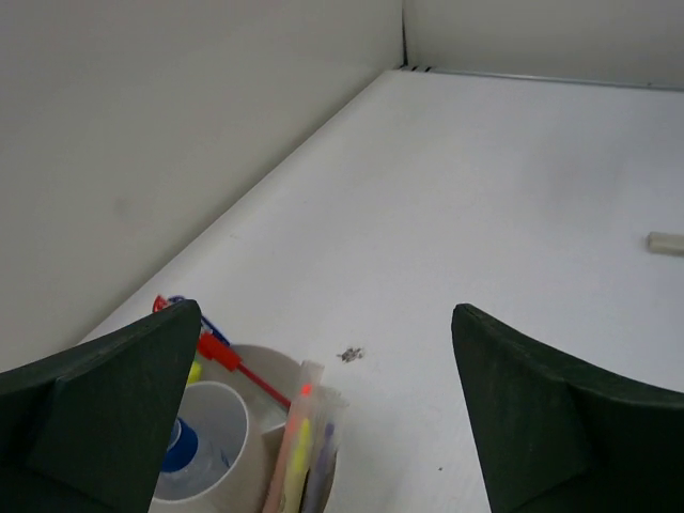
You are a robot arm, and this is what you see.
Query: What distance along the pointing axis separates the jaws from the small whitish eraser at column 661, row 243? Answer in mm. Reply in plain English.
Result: The forward offset of the small whitish eraser at column 661, row 243 from the gripper's fingertips along the tool axis is 192 mm.
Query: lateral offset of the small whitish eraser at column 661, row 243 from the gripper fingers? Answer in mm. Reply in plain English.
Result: The lateral move that lines the hand up with the small whitish eraser at column 661, row 243 is 322 mm to the right.
